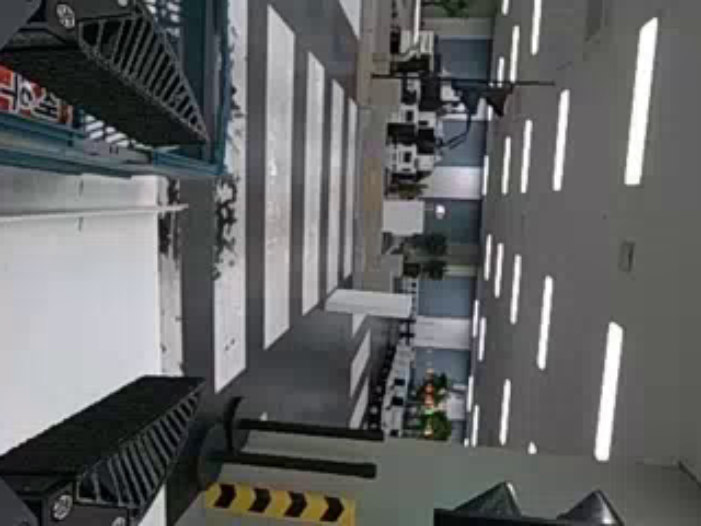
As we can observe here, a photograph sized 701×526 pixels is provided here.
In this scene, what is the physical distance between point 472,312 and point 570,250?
28.044 feet

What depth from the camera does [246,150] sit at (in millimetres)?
2798

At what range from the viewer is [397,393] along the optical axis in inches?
392.19

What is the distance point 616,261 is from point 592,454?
1802 mm

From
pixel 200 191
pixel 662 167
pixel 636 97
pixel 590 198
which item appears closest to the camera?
pixel 200 191

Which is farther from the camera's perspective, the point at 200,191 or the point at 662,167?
the point at 662,167

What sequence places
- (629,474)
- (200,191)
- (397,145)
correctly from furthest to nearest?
(397,145) → (629,474) → (200,191)

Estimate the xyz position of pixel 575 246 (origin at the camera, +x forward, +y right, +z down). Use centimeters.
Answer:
(520.2, 252.4, -18.5)

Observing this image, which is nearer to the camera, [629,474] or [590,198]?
[629,474]

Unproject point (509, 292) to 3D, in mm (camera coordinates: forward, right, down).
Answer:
(9161, 3118, 579)

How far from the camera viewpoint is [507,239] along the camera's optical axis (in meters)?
9.754

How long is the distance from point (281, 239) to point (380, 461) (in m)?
1.664

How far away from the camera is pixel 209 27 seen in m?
0.444

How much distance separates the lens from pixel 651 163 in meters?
3.421

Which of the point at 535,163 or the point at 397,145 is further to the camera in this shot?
the point at 397,145

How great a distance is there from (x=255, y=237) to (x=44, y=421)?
2565 millimetres

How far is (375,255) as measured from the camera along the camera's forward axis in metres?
7.795

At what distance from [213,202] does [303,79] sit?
1839 millimetres

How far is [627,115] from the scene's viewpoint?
3.939 meters

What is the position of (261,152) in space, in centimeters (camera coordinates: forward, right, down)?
(303.0, -55.5, -70.1)

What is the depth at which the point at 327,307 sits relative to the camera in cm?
514.4

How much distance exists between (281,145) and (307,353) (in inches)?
79.13

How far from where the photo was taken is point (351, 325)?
684.8 centimetres
